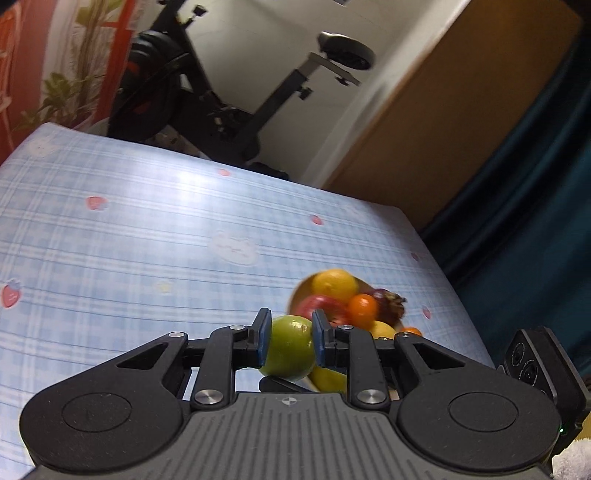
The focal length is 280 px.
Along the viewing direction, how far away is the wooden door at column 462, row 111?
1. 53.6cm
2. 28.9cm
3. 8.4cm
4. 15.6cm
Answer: 1.
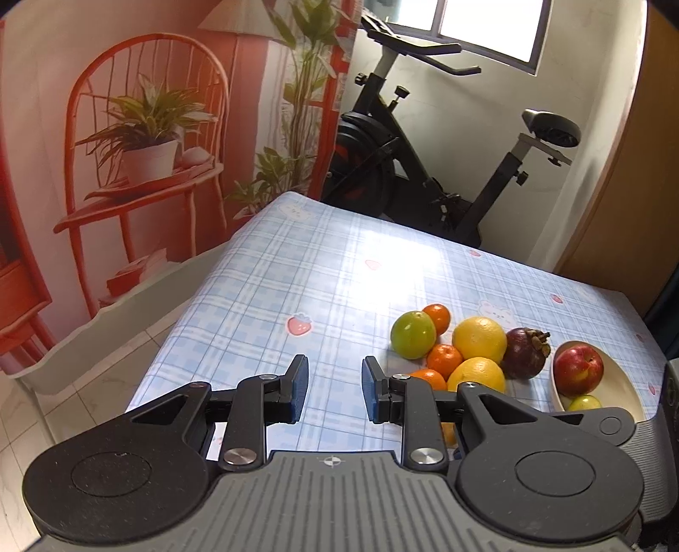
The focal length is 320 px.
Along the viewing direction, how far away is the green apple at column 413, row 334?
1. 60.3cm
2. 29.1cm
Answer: 2.
